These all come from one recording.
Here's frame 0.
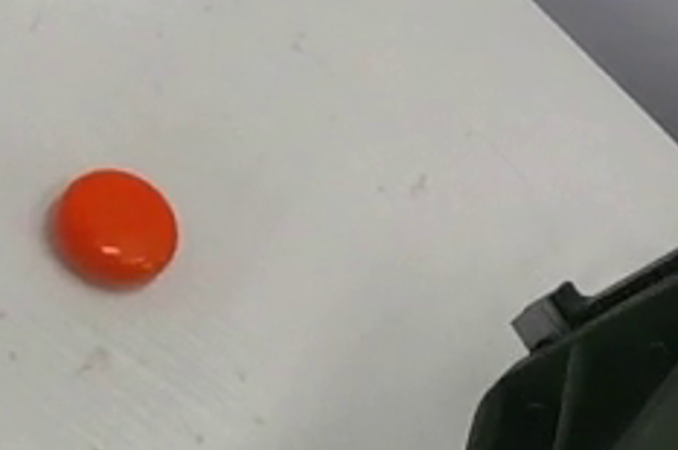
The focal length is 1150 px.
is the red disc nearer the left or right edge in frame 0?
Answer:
Left
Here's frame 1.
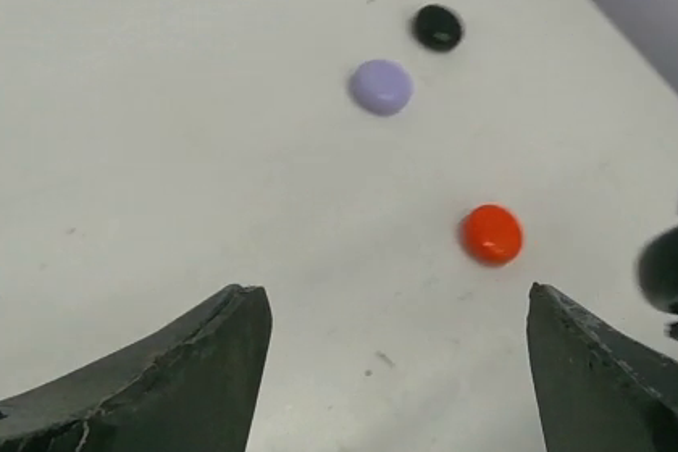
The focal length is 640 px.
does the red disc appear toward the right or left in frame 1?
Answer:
Right
